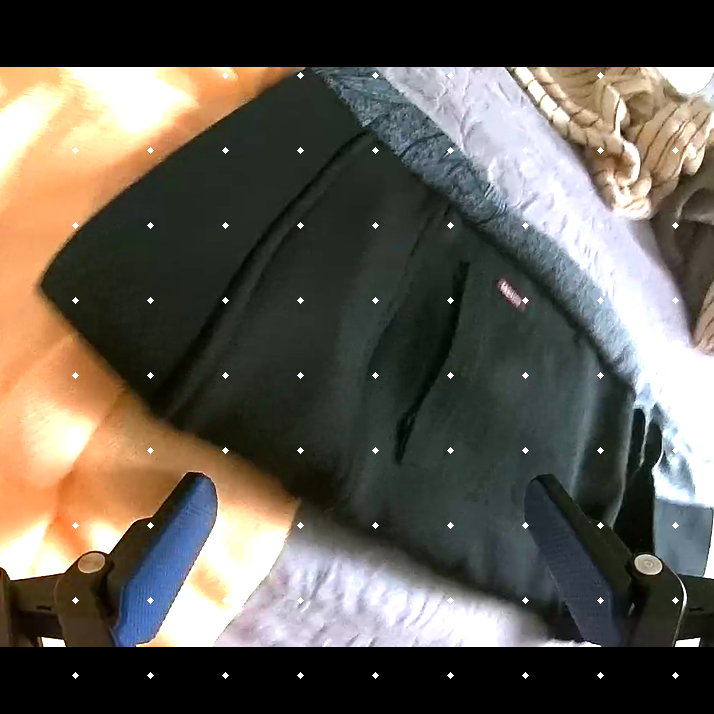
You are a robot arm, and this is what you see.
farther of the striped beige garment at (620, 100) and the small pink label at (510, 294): striped beige garment
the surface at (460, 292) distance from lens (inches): 6.9
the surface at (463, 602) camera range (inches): 6.6
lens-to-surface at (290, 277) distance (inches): 5.1
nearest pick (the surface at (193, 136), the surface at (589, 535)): surface at (589, 535)
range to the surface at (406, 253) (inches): 6.3
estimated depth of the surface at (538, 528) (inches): 3.9
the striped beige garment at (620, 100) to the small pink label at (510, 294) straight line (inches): 14.1
